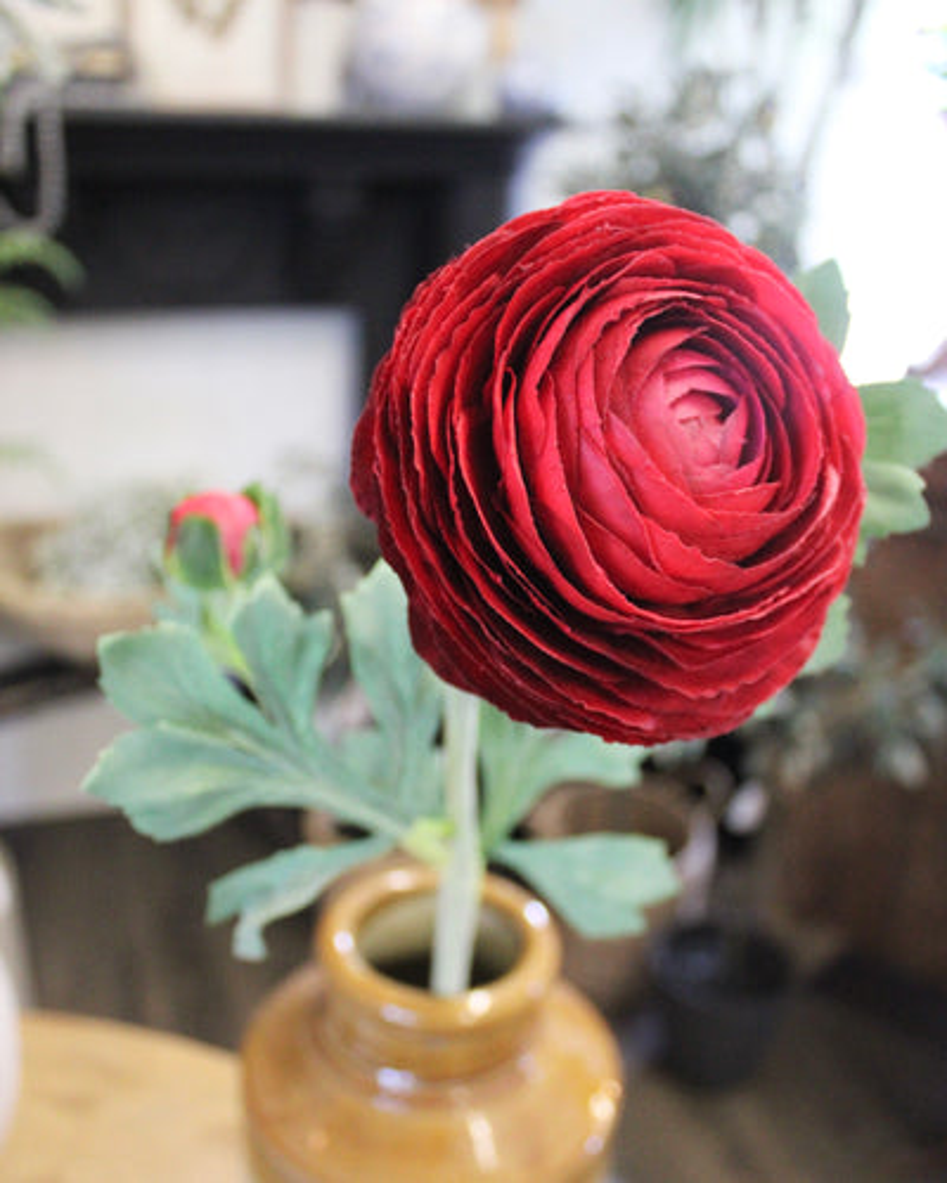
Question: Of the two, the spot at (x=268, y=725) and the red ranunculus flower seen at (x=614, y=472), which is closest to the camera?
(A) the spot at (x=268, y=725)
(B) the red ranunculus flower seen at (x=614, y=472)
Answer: (B) the red ranunculus flower seen at (x=614, y=472)

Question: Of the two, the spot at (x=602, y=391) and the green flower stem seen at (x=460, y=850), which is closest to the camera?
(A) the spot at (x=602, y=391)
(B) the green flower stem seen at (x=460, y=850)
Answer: (A) the spot at (x=602, y=391)

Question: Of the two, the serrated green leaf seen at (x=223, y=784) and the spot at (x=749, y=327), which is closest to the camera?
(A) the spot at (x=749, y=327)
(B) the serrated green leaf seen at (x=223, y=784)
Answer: (A) the spot at (x=749, y=327)

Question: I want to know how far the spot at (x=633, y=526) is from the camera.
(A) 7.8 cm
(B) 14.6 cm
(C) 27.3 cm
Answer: (C) 27.3 cm

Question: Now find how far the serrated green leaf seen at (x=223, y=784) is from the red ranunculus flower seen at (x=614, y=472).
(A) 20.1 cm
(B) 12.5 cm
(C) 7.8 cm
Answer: (B) 12.5 cm

